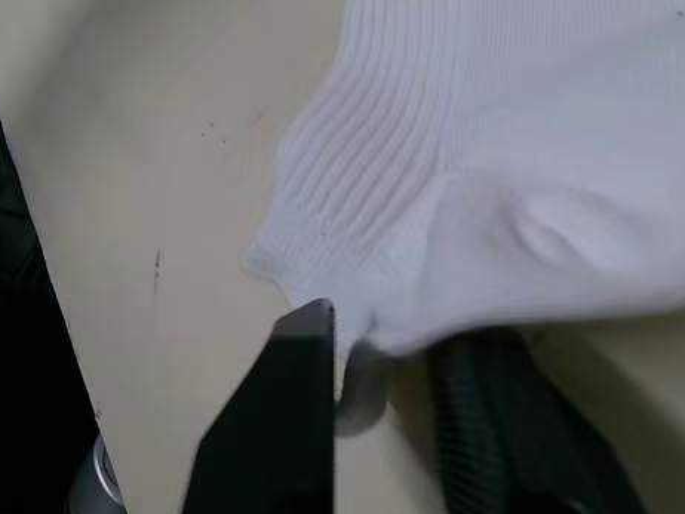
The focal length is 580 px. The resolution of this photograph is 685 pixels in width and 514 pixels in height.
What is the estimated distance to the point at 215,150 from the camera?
0.16 meters

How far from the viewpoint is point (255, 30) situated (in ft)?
0.56

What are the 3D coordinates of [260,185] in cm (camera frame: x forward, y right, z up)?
(14.1, -2.0, 1.7)

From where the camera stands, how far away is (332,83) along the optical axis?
14.9cm

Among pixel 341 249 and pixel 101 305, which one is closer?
pixel 341 249

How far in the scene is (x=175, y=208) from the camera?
0.17 m

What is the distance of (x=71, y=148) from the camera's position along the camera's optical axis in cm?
23.3

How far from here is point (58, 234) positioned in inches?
8.51

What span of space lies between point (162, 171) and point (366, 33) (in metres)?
0.08

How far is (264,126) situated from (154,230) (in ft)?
0.17

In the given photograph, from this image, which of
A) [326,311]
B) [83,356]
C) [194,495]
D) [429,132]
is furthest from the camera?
[83,356]

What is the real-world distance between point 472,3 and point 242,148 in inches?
2.64

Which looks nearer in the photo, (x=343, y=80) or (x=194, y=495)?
(x=194, y=495)

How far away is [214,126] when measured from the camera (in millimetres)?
170

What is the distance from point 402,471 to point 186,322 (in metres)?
0.08

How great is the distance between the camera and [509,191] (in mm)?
99

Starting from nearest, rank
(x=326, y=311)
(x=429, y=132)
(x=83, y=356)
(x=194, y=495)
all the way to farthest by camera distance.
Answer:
(x=194, y=495), (x=326, y=311), (x=429, y=132), (x=83, y=356)

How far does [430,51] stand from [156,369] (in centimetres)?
10.5

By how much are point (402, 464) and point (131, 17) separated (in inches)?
8.69

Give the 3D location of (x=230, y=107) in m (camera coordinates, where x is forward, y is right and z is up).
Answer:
(0.167, -0.032, 0.043)

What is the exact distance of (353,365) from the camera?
0.325 ft

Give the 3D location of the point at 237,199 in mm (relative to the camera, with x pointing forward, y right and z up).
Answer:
(148, -27, 15)

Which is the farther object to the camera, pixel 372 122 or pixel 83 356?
pixel 83 356
